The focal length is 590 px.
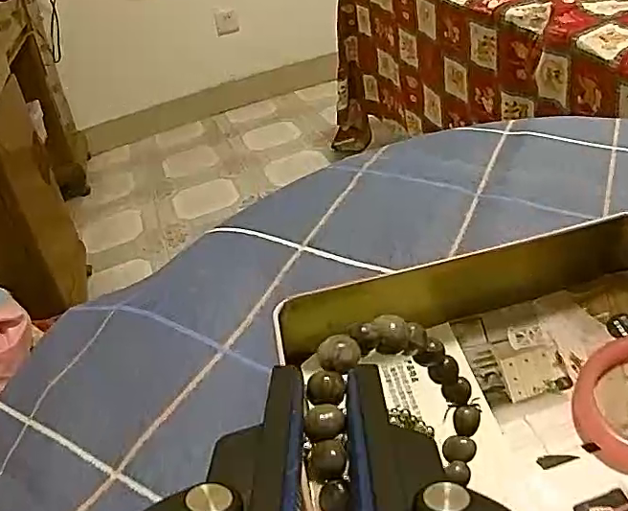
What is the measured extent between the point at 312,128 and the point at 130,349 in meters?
1.758

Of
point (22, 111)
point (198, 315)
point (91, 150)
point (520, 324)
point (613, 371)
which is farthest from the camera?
point (91, 150)

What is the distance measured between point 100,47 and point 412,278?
2075mm

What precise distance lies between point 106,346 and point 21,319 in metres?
0.830

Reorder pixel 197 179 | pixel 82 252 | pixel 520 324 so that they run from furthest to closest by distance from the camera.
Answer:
pixel 197 179
pixel 82 252
pixel 520 324

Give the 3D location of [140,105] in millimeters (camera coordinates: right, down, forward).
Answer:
(-680, -578, 2182)

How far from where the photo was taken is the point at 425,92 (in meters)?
1.187

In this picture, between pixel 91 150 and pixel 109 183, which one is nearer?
pixel 109 183

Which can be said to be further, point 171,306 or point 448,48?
point 448,48

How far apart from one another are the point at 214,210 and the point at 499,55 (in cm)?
99.1

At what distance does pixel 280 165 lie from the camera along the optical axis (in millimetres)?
1815

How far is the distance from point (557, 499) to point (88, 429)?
0.220 meters

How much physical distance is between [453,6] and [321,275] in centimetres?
78.3

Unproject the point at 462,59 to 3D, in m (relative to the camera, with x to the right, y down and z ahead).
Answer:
(0.266, -0.347, 0.990)

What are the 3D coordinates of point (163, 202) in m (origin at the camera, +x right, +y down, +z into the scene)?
(-0.459, -0.158, 1.750)

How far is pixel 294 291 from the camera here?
1.122ft

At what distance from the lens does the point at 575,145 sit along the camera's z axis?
419 millimetres

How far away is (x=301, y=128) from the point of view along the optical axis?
202.0 centimetres

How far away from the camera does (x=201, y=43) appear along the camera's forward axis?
7.007 ft

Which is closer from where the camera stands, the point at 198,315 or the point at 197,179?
the point at 198,315

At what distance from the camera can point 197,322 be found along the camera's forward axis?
1.077 ft

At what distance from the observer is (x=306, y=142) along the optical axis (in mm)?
1913

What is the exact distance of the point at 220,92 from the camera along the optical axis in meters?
2.242
